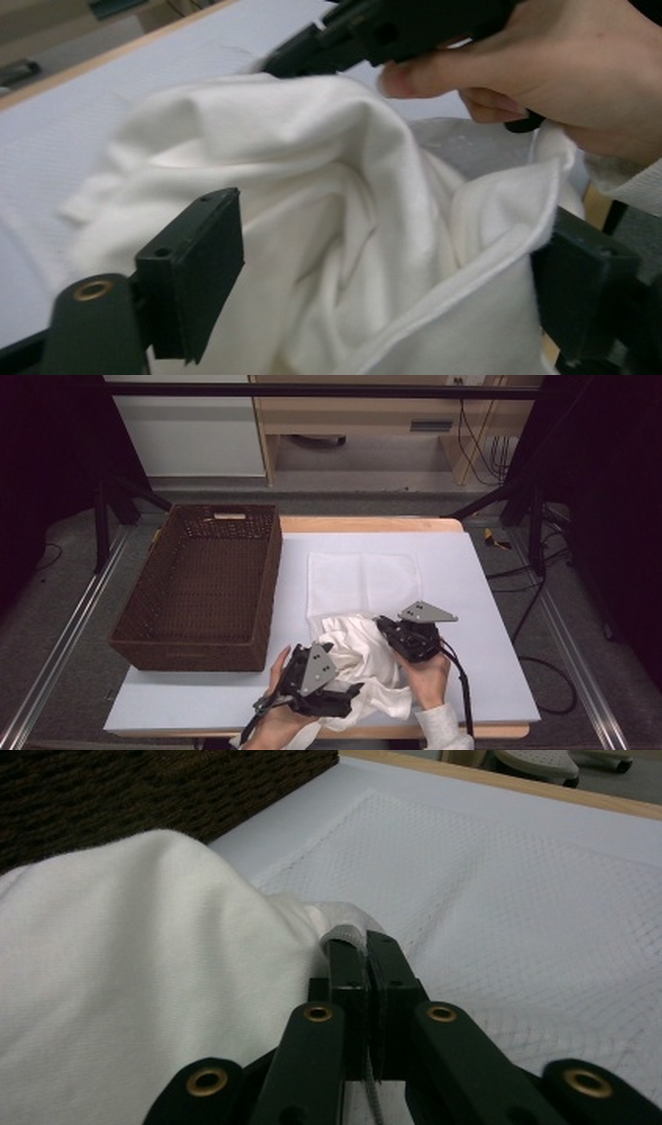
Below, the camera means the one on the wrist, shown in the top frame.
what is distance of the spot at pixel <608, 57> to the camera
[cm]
approx. 12.7 cm
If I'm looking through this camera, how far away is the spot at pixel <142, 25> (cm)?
approx. 172.2 cm
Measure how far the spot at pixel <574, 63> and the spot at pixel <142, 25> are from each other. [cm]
approx. 206.6 cm
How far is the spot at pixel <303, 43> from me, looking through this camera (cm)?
approx. 15.6 cm
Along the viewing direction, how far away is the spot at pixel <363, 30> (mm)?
approx. 139 mm
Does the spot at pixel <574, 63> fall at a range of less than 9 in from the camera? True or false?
true
